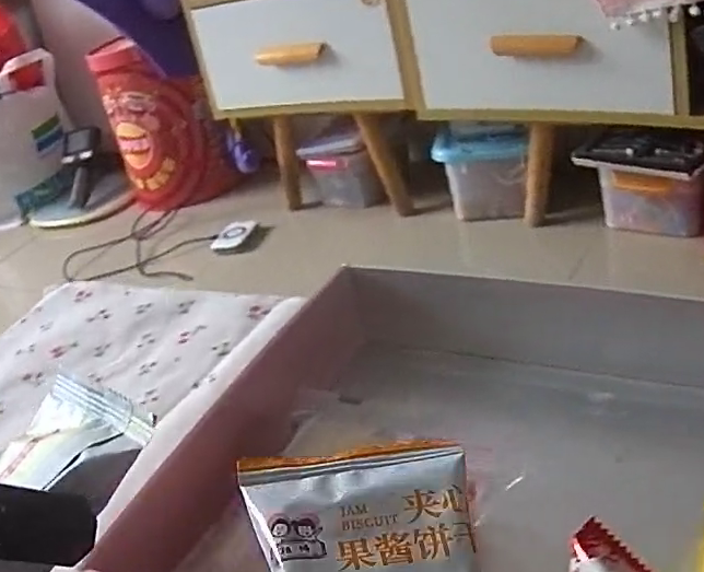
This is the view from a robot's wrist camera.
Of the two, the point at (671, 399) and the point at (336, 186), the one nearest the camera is the point at (671, 399).
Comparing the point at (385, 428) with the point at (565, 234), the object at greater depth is the point at (565, 234).
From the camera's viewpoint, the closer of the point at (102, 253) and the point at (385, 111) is the point at (385, 111).
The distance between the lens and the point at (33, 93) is 65.4 inches.
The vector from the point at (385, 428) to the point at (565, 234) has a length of 34.7 inches.
